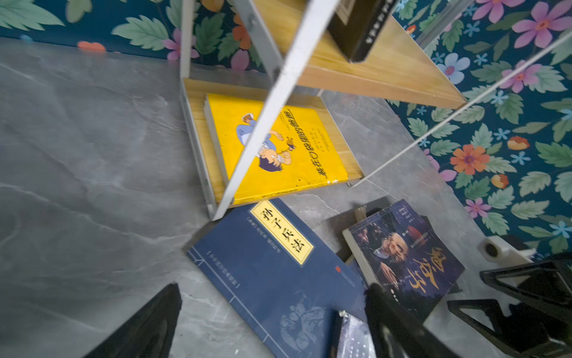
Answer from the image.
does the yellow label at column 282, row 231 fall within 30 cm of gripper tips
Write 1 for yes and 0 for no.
1

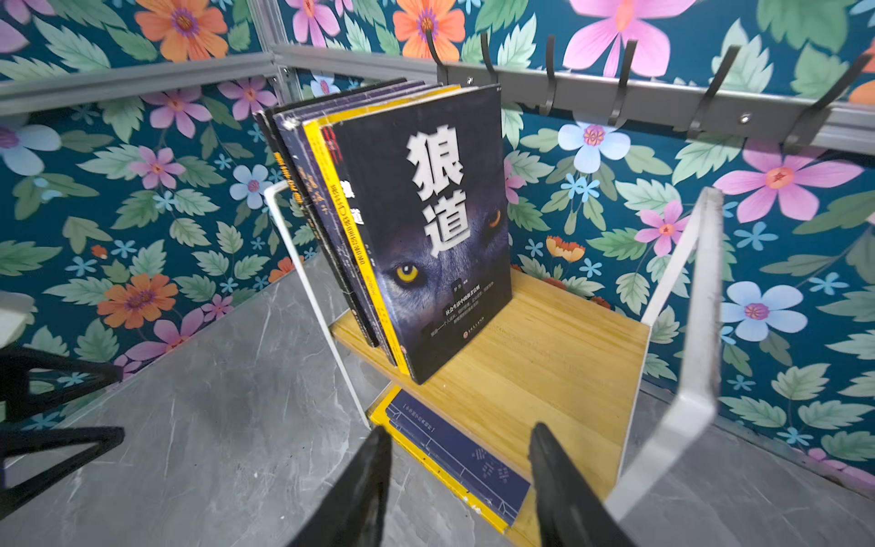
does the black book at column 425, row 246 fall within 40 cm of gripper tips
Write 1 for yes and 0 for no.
1

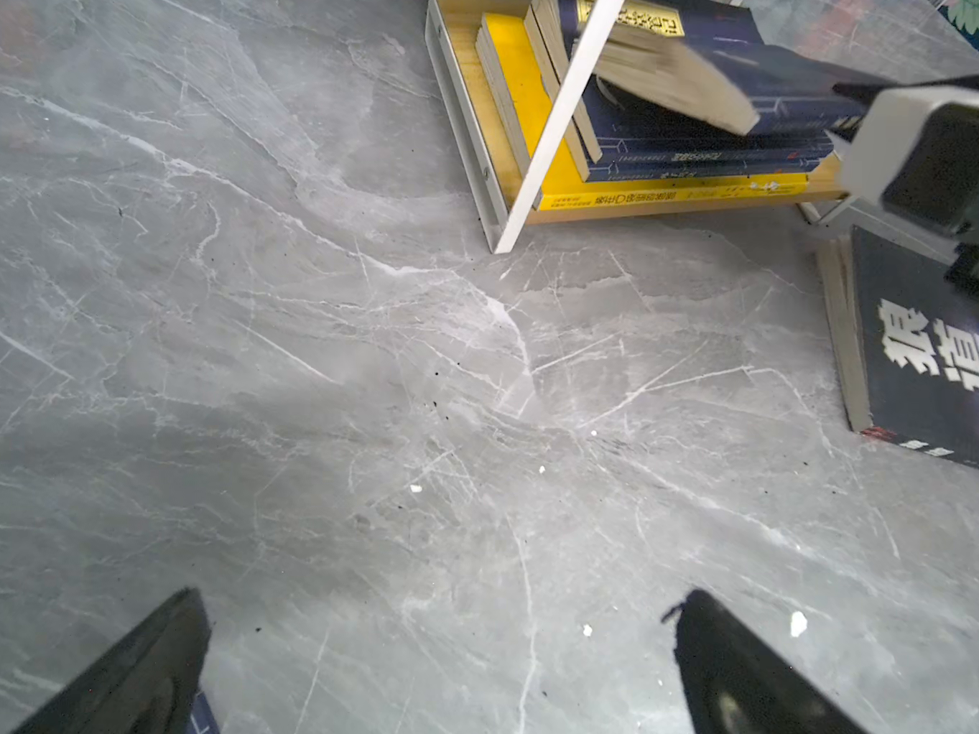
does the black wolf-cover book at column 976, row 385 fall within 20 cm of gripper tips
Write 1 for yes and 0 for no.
0

